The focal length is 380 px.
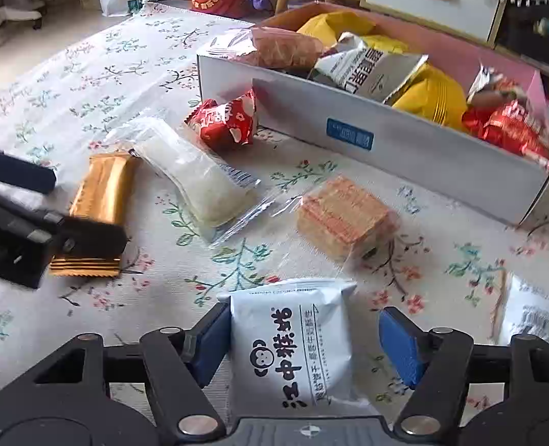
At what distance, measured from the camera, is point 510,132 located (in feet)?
0.61

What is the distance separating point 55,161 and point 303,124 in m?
0.19

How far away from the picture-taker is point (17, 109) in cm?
30.7

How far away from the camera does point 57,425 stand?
5.0 cm

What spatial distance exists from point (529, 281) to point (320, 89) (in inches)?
6.68

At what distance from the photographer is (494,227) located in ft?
0.68

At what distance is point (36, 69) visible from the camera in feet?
1.21

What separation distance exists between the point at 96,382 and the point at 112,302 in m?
0.12

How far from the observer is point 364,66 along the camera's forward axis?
0.772 feet

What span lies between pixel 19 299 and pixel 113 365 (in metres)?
0.14

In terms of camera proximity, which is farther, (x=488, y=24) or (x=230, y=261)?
(x=488, y=24)

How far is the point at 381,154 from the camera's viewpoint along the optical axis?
0.750 feet

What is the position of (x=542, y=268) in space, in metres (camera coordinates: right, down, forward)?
(0.160, 0.028, 0.186)

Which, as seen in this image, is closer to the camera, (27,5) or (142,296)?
(142,296)

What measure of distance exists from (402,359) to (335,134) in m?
0.17

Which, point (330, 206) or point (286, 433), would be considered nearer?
point (286, 433)

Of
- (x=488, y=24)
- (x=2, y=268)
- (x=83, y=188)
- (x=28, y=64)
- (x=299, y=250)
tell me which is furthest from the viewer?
(x=28, y=64)

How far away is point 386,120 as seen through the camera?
0.690 feet

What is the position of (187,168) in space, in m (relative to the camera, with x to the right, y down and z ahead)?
(-0.049, -0.031, 0.209)

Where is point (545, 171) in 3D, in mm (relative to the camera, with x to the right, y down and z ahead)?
(151, -29, 172)

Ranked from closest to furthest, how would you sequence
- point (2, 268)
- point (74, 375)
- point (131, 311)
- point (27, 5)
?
point (74, 375) → point (2, 268) → point (131, 311) → point (27, 5)

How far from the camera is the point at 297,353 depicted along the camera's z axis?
0.12 metres

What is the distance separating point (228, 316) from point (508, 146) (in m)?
0.18
